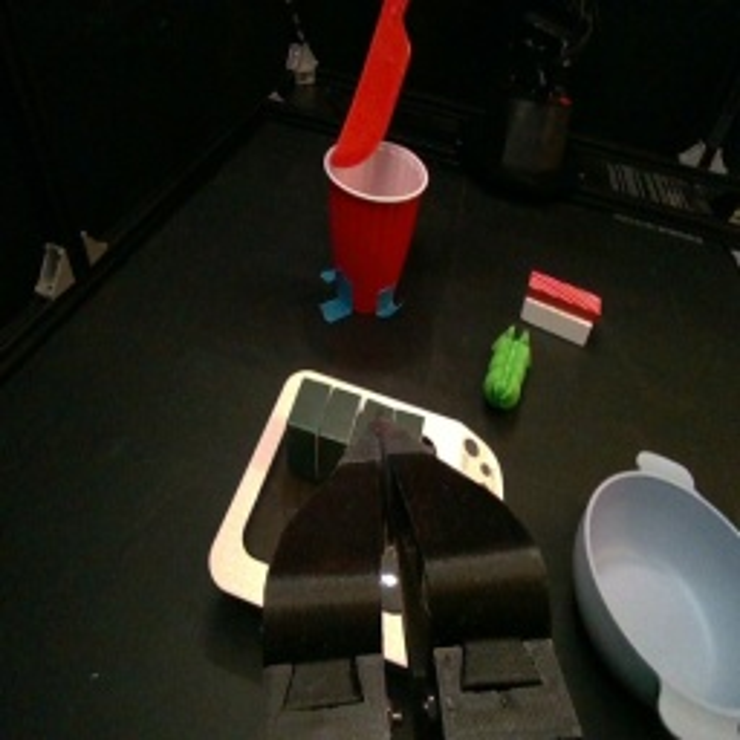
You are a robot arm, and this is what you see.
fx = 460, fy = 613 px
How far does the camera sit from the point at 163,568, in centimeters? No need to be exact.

roughly 30 centimeters

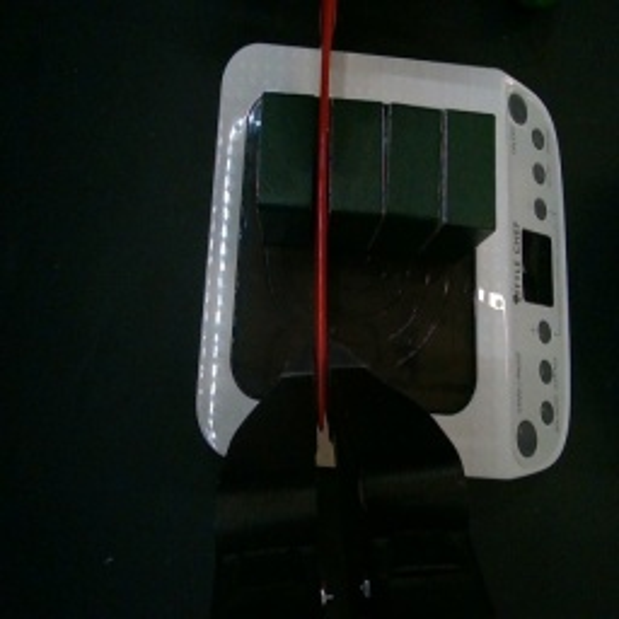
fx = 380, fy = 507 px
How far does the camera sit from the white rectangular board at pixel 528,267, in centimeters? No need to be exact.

roughly 18 centimeters

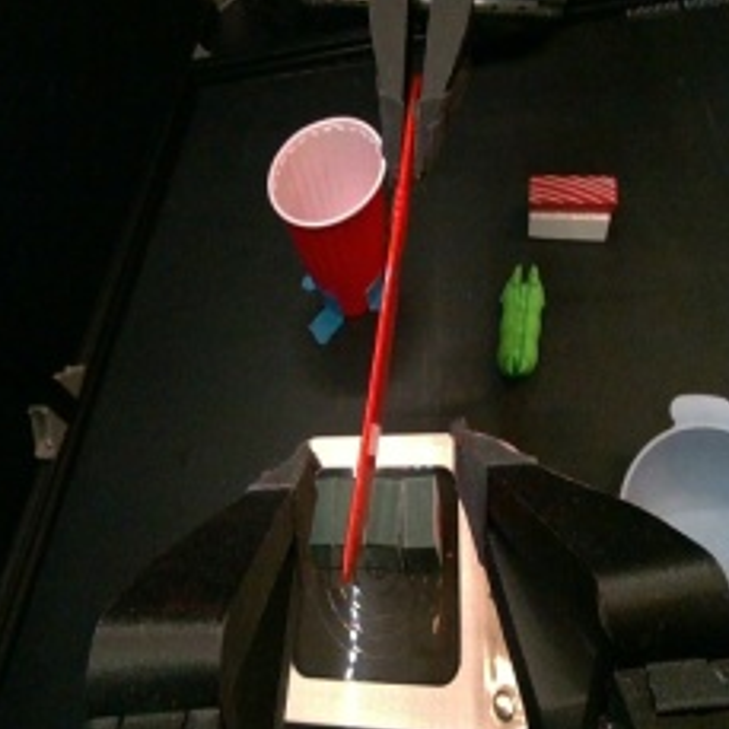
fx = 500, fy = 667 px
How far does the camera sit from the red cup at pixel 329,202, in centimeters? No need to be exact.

roughly 47 centimeters

